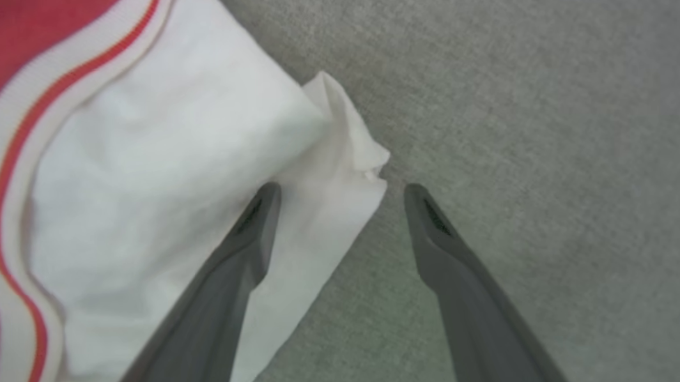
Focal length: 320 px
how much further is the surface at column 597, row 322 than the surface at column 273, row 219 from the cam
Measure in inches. around 1.3in
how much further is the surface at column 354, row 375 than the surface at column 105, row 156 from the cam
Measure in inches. around 1.1in
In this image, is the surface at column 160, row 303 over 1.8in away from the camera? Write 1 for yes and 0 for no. 1
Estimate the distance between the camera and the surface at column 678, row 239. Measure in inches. around 5.2in
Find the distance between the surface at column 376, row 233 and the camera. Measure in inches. around 4.3in
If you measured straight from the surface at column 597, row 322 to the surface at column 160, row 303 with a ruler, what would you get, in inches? around 6.7in
